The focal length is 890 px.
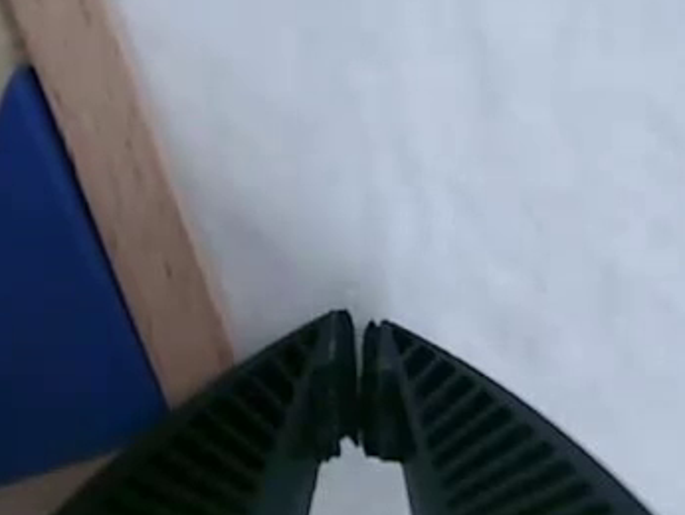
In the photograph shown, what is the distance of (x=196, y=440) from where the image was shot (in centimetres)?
10.0

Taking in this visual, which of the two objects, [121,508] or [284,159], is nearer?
[121,508]

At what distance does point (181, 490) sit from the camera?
9.4cm

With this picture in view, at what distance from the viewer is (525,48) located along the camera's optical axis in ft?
0.375

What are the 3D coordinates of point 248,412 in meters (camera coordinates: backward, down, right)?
(-0.104, 0.018, -0.011)

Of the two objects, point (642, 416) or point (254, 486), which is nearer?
point (254, 486)

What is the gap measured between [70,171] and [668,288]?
3.20 inches

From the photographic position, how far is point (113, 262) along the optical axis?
113 mm

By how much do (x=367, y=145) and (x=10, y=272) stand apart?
1.84 inches

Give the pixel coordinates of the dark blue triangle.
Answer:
[4,319]

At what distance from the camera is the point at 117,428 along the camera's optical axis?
12.0 centimetres

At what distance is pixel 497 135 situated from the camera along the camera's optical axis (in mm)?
117

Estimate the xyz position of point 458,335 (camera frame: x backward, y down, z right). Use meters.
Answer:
(-0.125, 0.011, 0.016)

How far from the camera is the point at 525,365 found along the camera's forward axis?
0.415ft

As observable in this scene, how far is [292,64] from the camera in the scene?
0.376 feet
